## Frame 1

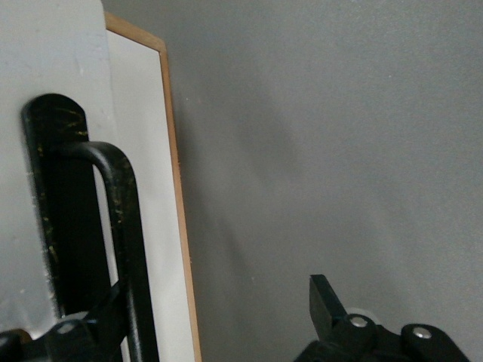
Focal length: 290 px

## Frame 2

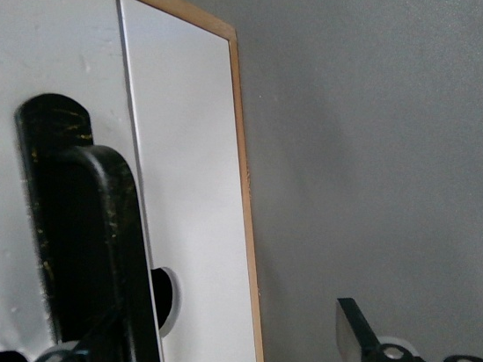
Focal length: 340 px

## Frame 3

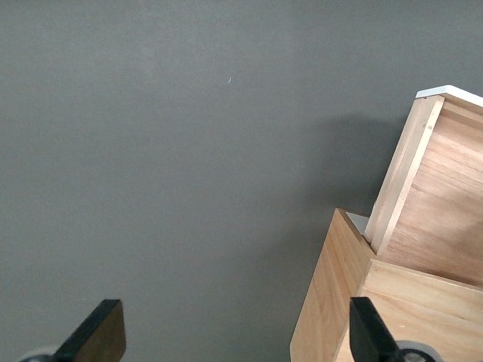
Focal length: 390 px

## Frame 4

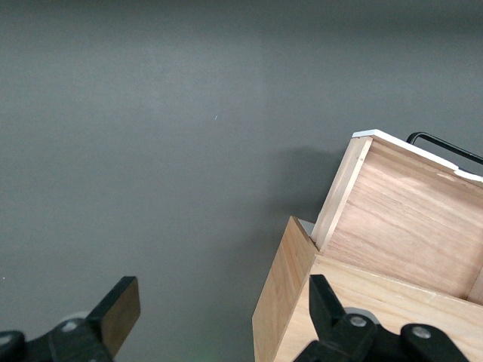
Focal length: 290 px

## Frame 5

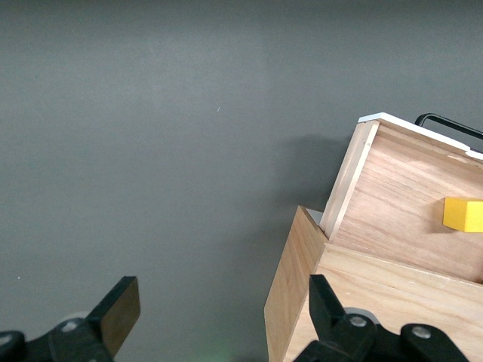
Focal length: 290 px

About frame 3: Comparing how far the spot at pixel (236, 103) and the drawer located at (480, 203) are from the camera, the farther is the spot at pixel (236, 103).
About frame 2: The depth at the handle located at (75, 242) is 5.4 in.
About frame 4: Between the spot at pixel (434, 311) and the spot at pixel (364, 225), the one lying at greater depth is the spot at pixel (364, 225).
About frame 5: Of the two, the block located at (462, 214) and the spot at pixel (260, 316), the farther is the spot at pixel (260, 316).
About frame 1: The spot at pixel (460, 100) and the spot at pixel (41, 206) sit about 10.3 in from each other.
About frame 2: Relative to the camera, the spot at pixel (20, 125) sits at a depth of 5.1 in.
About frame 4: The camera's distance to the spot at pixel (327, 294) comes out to 5.0 in.
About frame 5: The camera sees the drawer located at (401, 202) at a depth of 19.5 in.
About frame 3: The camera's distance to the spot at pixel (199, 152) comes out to 23.5 in.
